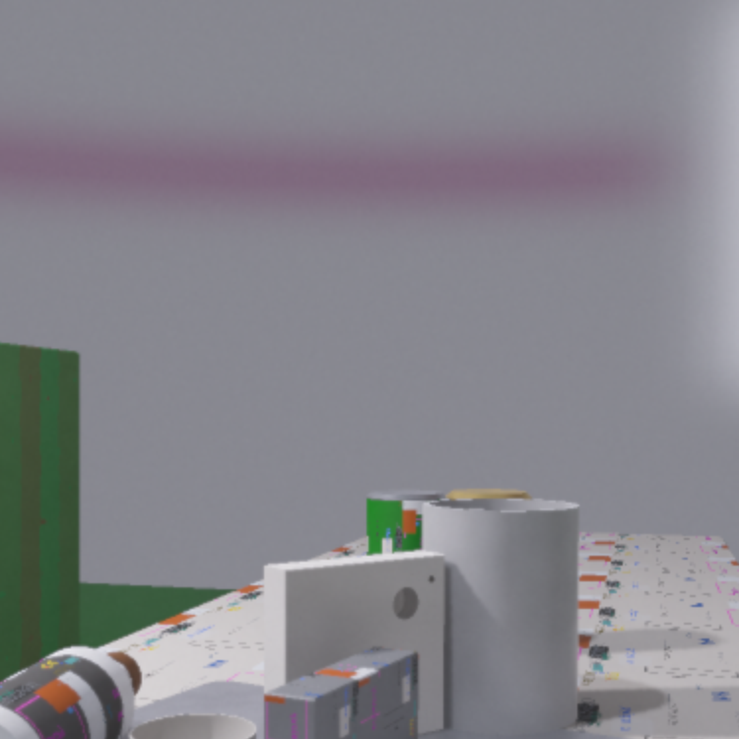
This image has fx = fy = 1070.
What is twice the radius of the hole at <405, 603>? 0.02 meters.
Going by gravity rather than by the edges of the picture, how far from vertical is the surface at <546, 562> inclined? 0°.
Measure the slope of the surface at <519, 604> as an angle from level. 90°.
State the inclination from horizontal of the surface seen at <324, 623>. 90°.
